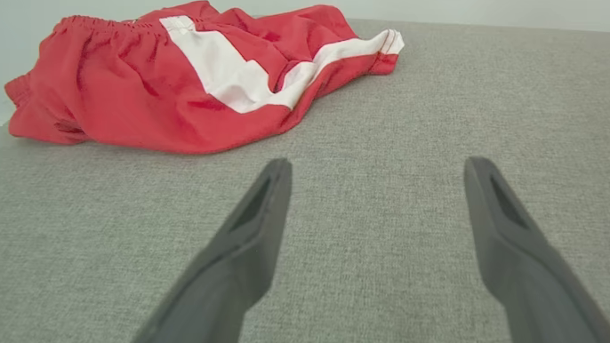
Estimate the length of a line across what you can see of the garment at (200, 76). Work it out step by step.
Actual span ≈ 19.1 cm
Endpoints: (29, 71), (346, 82)
Span in pixels = √((346 − 29)² + (82 − 71)²) = 317 px
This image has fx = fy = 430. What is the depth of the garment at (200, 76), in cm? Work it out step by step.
Distance = focal length × actual span ÷ span in pixels = 430 × 19.1 ÷ 317 = 25.9 cm
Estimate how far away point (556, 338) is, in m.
0.064
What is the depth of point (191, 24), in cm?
31.8
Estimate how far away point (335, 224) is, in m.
0.204
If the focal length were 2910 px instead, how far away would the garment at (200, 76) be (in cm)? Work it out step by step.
Distance = focal length × actual span ÷ span in pixels = 2910 × 19.1 ÷ 317 = 175.3 cm
